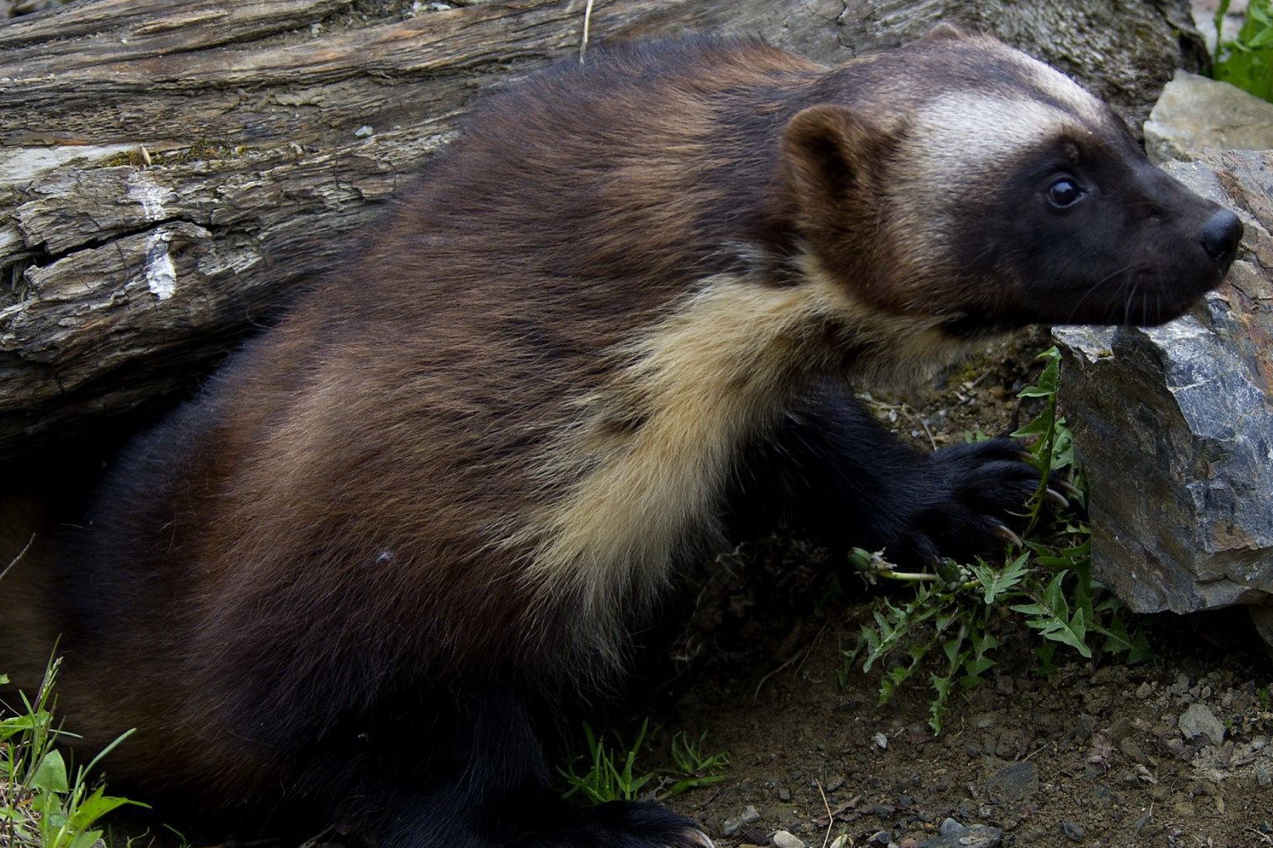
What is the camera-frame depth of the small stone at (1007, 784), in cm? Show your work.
Edge pixels: (983, 781), (1037, 781)
Physical span across the line of sight ≈ 15.1 cm
Span in the image = 1037 - 983 = 54 px
Focal length ≈ 1410 px
Depth = focal length * physical span / span in the image = 1410 * 15.1 / 54 = 394.3 cm
